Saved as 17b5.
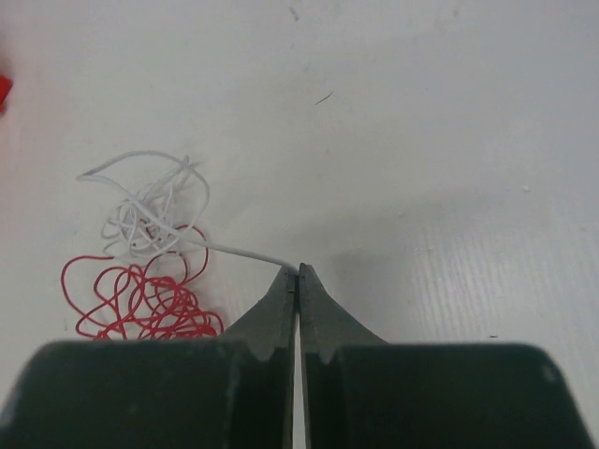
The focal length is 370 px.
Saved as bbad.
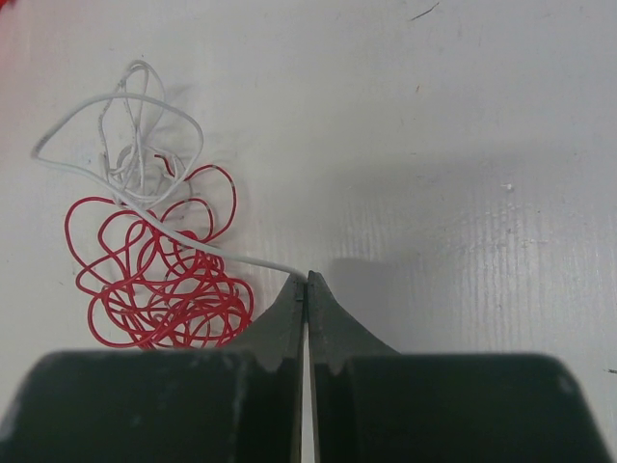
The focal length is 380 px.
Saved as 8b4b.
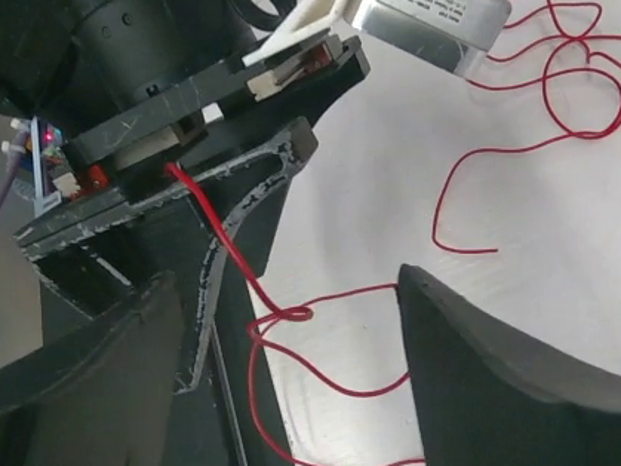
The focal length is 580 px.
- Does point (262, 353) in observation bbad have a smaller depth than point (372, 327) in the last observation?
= Yes
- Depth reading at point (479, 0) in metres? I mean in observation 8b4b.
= 0.155
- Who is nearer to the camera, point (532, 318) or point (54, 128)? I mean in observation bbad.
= point (532, 318)
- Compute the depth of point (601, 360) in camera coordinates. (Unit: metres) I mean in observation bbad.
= 0.151
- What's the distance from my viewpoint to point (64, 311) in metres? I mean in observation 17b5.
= 0.266
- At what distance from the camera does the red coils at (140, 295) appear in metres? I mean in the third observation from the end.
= 0.252
